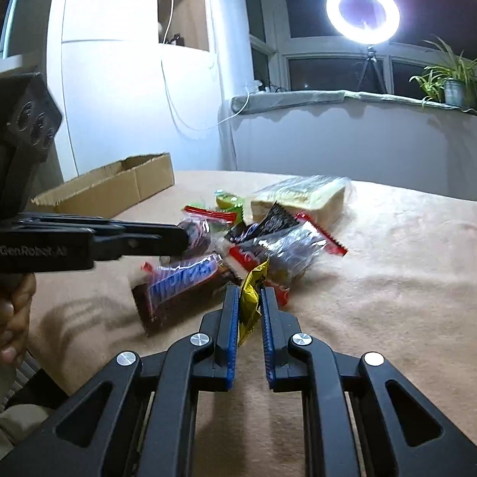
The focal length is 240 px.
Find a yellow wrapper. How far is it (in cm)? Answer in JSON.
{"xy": [250, 313], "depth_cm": 11.5}
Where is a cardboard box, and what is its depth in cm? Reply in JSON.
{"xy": [103, 192], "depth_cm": 30.4}
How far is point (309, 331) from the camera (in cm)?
13.2
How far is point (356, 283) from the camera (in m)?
0.164
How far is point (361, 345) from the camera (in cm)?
11.5
